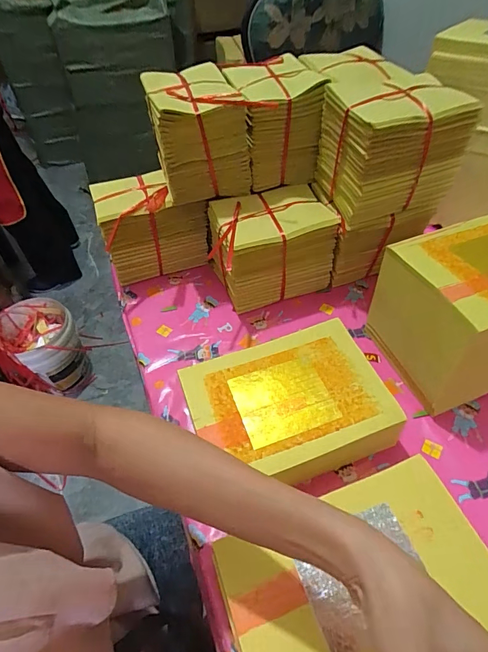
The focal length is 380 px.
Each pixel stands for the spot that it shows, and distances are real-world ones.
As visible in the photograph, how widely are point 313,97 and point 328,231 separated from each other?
0.581 ft

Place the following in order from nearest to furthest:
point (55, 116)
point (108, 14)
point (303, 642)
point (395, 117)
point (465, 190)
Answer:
point (303, 642) < point (395, 117) < point (465, 190) < point (108, 14) < point (55, 116)

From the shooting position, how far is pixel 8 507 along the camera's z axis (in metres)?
0.253

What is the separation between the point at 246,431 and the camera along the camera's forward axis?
0.424 metres

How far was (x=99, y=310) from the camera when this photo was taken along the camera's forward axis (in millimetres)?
1678

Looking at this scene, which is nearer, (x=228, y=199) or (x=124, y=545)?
(x=124, y=545)

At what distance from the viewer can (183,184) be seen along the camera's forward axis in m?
0.557

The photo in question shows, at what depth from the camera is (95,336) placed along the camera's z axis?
5.150 feet

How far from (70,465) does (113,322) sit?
1398 millimetres

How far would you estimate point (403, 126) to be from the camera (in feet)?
1.450

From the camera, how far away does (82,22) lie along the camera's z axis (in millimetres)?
1673

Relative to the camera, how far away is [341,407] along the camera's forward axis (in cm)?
44.2

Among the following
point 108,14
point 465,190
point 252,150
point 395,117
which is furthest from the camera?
point 108,14

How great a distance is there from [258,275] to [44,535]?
400mm

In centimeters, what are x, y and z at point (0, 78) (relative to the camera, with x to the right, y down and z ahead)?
(-140.5, -142.9, 221.1)

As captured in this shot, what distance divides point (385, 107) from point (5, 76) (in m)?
2.572

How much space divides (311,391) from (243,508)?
0.213 metres

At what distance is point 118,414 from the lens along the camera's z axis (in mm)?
318

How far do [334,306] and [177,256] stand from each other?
0.272 metres

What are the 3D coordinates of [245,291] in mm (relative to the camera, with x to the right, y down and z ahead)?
(3, -52, 583)

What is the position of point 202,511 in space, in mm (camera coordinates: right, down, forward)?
(-30, 136, 280)

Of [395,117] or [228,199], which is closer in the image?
[395,117]
